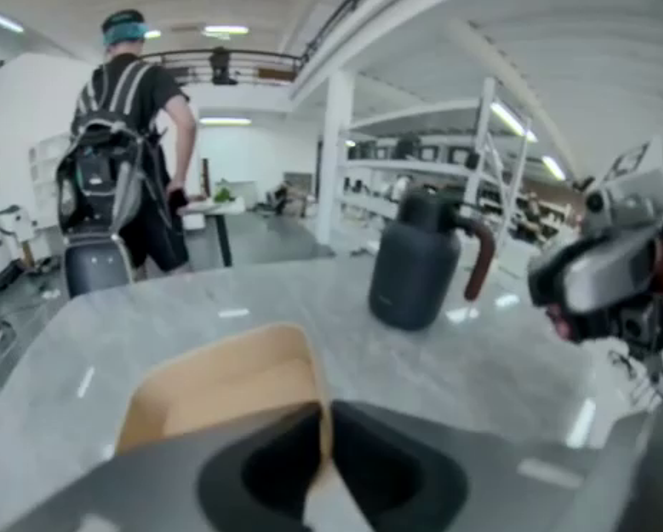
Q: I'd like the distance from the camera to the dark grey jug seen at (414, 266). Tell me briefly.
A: Approximately 29.6 cm.
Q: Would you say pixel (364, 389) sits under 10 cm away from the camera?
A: No
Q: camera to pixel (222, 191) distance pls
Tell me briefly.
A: 144.0 cm, roughly.
